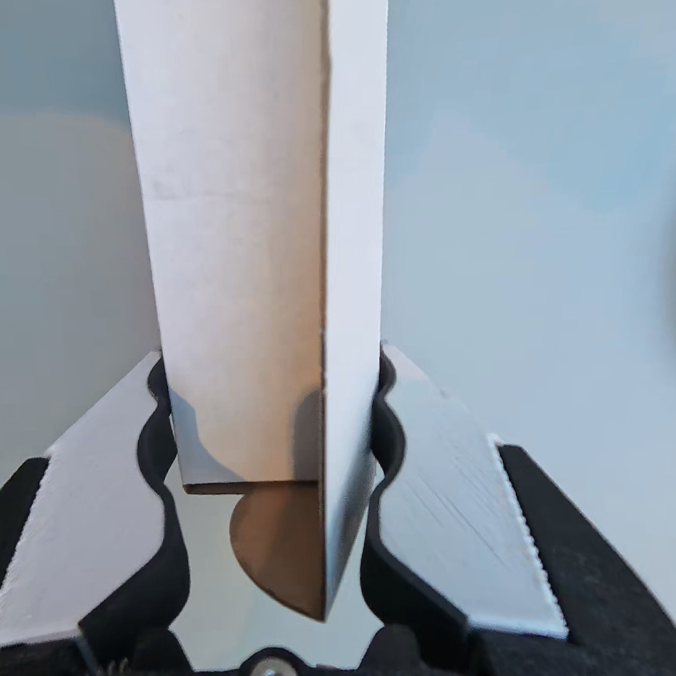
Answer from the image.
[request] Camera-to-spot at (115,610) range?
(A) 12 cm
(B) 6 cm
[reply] B
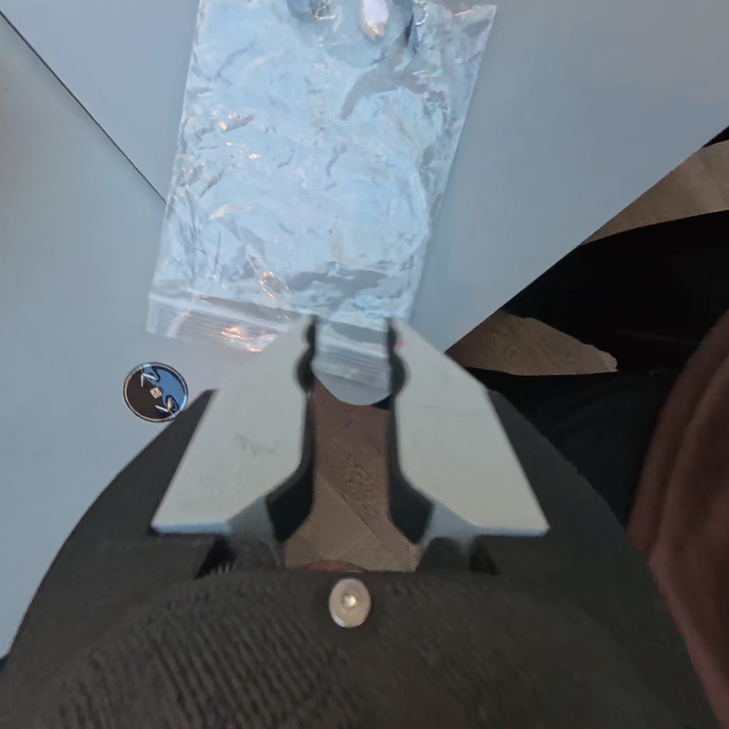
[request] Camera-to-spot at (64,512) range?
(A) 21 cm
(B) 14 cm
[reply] A
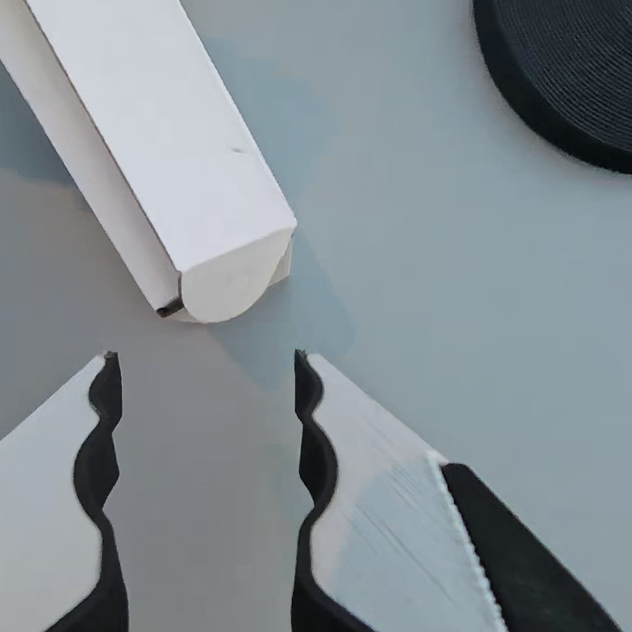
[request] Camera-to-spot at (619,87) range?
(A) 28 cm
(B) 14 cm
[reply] A
